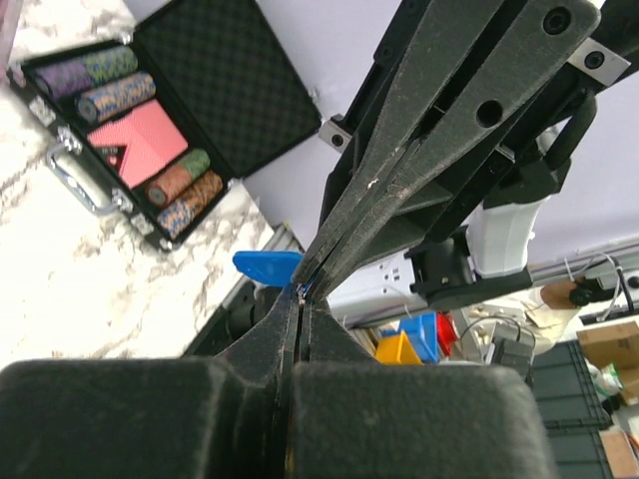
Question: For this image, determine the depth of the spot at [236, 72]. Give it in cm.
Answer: 67.3

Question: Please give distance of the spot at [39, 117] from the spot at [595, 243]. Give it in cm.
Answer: 92.4

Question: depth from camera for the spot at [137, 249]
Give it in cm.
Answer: 56.8

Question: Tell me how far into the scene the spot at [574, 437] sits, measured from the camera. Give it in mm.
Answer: 2075

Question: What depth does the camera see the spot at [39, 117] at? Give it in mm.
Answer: 489

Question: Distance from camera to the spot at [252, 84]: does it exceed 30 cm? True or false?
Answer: True.

